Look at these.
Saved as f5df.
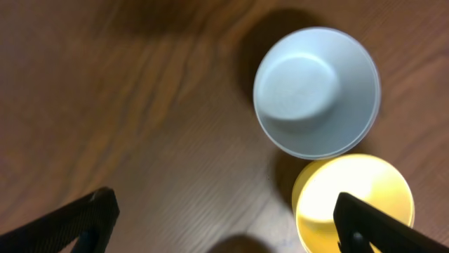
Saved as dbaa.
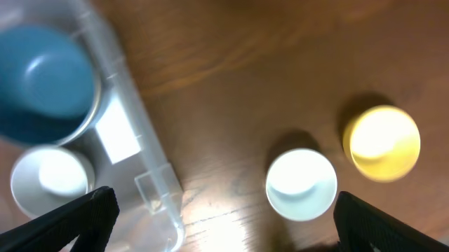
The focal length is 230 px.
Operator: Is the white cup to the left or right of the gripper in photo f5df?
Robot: Right.
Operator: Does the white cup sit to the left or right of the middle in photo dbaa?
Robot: Right.
